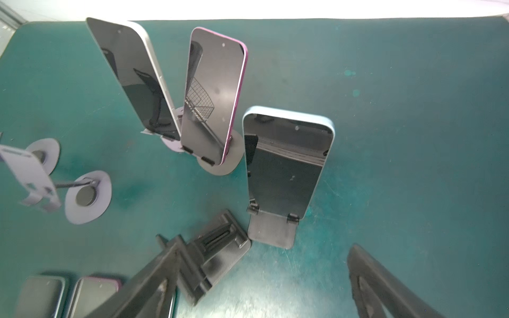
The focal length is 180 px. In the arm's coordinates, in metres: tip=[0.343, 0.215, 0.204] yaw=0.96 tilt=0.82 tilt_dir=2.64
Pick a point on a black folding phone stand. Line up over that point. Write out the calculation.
Black folding phone stand: pixel (271, 231)
Spot straight below the gripper: (274, 233)
Offset right in the image ≈ -0.005 m
Offset up in the image ≈ 0.003 m
Image right, in the arm's axes = (cos(yaw), sin(yaw)) = (cos(0.96), sin(0.96)) = (0.574, 0.819)
Image up, in the arm's axes = (-sin(yaw), cos(yaw)) = (-0.819, 0.574)
Move = offset right · image right + offset up · image up = -0.005 · (0.574, 0.819) + 0.003 · (-0.819, 0.574) = (-0.005, -0.002) m
Target = tip + move = (0.343, 0.215) + (-0.005, -0.002) = (0.338, 0.213) m
Length of the move = √((-0.005)² + (-0.002)²) = 0.005 m
Lined up already (within 0.02 m)? 0.005 < 0.02, so yes
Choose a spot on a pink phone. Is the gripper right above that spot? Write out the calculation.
Pink phone: pixel (215, 96)
Spot straight below the gripper: (274, 233)
Offset right in the image ≈ -0.063 m
Offset up in the image ≈ 0.148 m
Image right, in the arm's axes = (cos(yaw), sin(yaw)) = (cos(0.96), sin(0.96)) = (0.574, 0.819)
Image up, in the arm's axes = (-sin(yaw), cos(yaw)) = (-0.819, 0.574)
Move = offset right · image right + offset up · image up = -0.063 · (0.574, 0.819) + 0.148 · (-0.819, 0.574) = (-0.157, 0.033) m
Target = tip + move = (0.343, 0.215) + (-0.157, 0.033) = (0.186, 0.248) m
Length of the move = √((-0.157)² + 0.033²) = 0.160 m
Lined up (within 0.02 m)? 0.160 ≥ 0.02, so no
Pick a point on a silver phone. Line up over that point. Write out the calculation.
Silver phone: pixel (132, 77)
Spot straight below the gripper: (274, 233)
Offset right in the image ≈ -0.160 m
Offset up in the image ≈ 0.168 m
Image right, in the arm's axes = (cos(yaw), sin(yaw)) = (cos(0.96), sin(0.96)) = (0.574, 0.819)
Image up, in the arm's axes = (-sin(yaw), cos(yaw)) = (-0.819, 0.574)
Move = offset right · image right + offset up · image up = -0.160 · (0.574, 0.819) + 0.168 · (-0.819, 0.574) = (-0.229, -0.035) m
Target = tip + move = (0.343, 0.215) + (-0.229, -0.035) = (0.114, 0.180) m
Length of the move = √((-0.229)² + (-0.035)²) = 0.232 m
Lined up already (within 0.02 m)? 0.232 ≥ 0.02, so no
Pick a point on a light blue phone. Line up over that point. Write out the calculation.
Light blue phone: pixel (286, 165)
Spot straight below the gripper: (274, 233)
Offset right in the image ≈ 0.017 m
Offset up in the image ≈ 0.061 m
Image right, in the arm's axes = (cos(yaw), sin(yaw)) = (cos(0.96), sin(0.96)) = (0.574, 0.819)
Image up, in the arm's axes = (-sin(yaw), cos(yaw)) = (-0.819, 0.574)
Move = offset right · image right + offset up · image up = 0.017 · (0.574, 0.819) + 0.061 · (-0.819, 0.574) = (-0.040, 0.049) m
Target = tip + move = (0.343, 0.215) + (-0.040, 0.049) = (0.303, 0.264) m
Length of the move = √((-0.040)² + 0.049²) = 0.063 m
Lined up already (within 0.02 m)? 0.063 ≥ 0.02, so no
